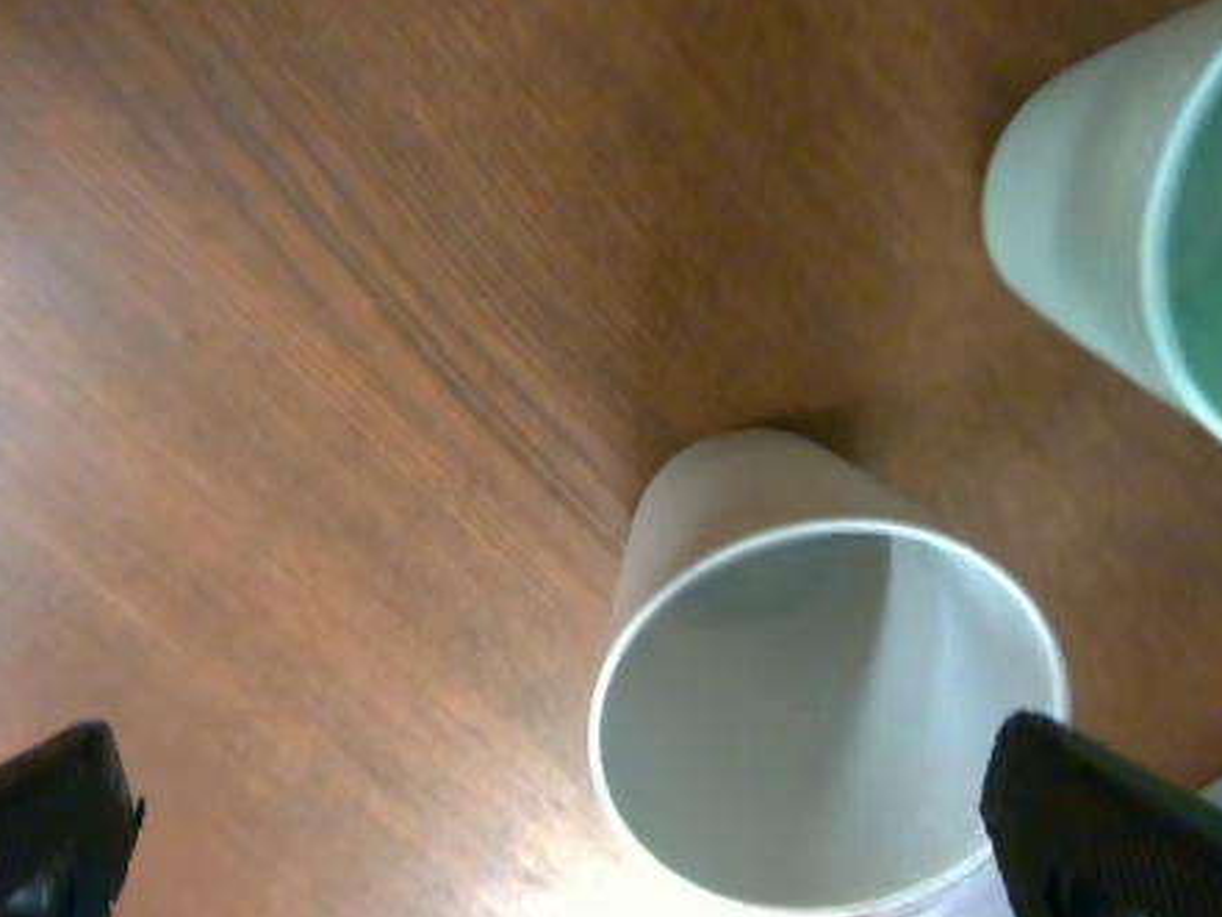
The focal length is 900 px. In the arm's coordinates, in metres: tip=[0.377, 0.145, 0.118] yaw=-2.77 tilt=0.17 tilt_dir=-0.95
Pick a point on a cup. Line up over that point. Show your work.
Cup: at (832, 652)
Where the gripper would land: (588, 436)
Error right in the picture ≈ 0.059 m
Error up in the picture ≈ -0.048 m
Picture right, in the arm's axes = (cos(yaw), sin(yaw)) = (cos(-2.77), sin(-2.77)) = (-0.932, -0.363)
Picture up, in the arm's axes = (-sin(yaw), cos(yaw)) = (0.363, -0.932)
Move = error right × picture right + error up × picture up = 0.059 × (-0.932, -0.363) + (-0.048) × (0.363, -0.932) = (-0.072, 0.023) m
Goal = tip + move = (0.377, 0.145) + (-0.072, 0.023) = (0.305, 0.168) m
Length of the move = √((-0.072)² + 0.023²) = 0.076 m
Lined up to begin with (within 0.02 m)? 0.076 ≥ 0.02, so no
